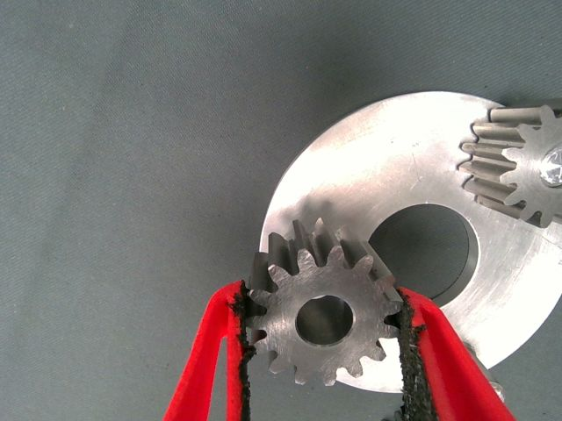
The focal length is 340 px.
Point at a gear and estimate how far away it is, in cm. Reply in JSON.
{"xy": [527, 167], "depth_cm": 10.9}
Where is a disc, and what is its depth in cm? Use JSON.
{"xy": [395, 175], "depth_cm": 13.5}
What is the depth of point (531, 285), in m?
0.15
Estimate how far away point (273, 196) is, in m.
0.14
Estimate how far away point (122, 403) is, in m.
0.16
